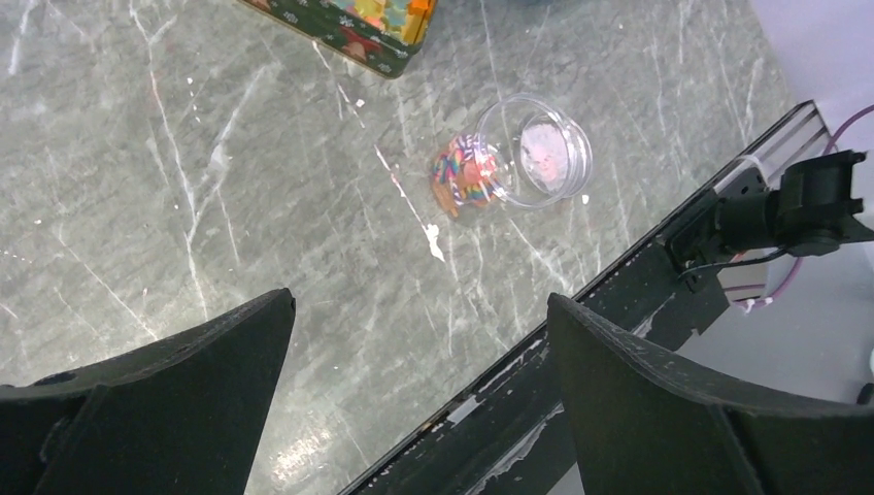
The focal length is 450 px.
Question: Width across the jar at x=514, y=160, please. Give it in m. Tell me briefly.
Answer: Measured across, the jar at x=514, y=160 comes to 0.105 meters.

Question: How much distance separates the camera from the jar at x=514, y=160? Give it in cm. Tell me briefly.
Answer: The jar at x=514, y=160 is at a depth of 42.9 centimeters.

